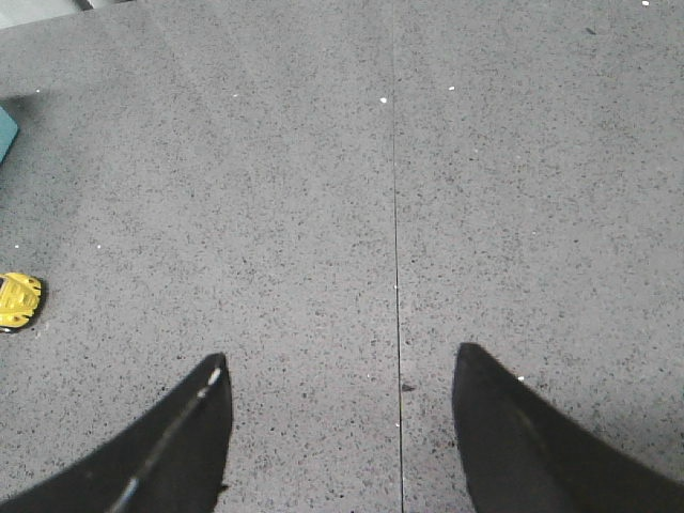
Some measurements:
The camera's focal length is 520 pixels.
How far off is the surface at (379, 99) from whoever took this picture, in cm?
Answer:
Its depth is about 46.5 centimetres.
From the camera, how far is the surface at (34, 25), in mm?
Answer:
680 millimetres, roughly.
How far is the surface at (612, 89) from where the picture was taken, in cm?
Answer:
Its depth is about 41.0 centimetres.
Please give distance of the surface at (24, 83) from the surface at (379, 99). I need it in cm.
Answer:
Around 43.0 centimetres, point to point.
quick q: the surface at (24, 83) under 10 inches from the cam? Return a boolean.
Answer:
False
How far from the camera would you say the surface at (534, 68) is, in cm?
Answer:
It's 44.0 centimetres away.
